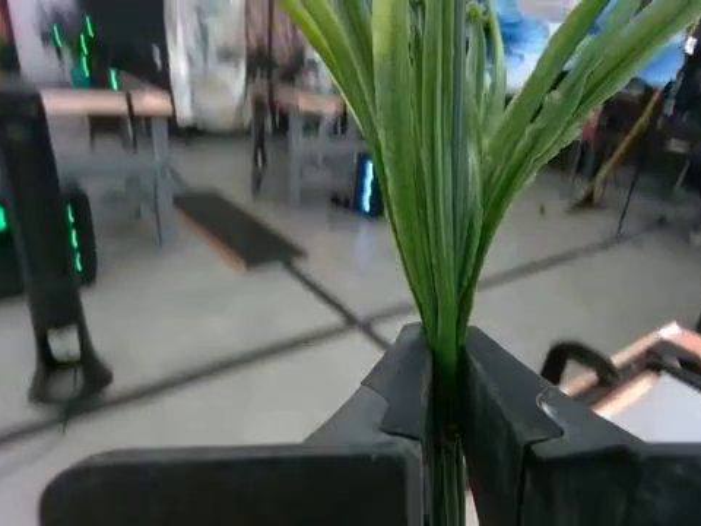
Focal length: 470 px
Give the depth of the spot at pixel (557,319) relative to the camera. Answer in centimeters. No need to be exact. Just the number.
253
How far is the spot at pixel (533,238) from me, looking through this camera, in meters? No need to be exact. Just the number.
3.60
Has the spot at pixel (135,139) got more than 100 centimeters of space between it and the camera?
yes
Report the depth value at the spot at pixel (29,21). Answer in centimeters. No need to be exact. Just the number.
249
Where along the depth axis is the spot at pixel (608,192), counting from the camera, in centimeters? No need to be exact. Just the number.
435
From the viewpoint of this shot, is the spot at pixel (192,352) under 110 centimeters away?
no
